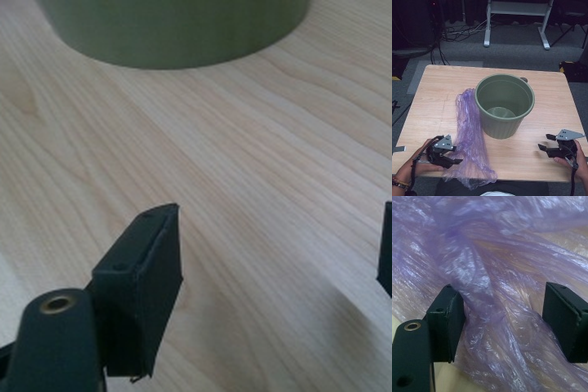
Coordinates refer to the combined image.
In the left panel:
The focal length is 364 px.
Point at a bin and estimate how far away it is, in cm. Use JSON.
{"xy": [170, 32], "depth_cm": 16.6}
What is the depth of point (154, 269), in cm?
7.2
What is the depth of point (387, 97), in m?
0.173
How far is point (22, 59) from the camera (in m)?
0.189
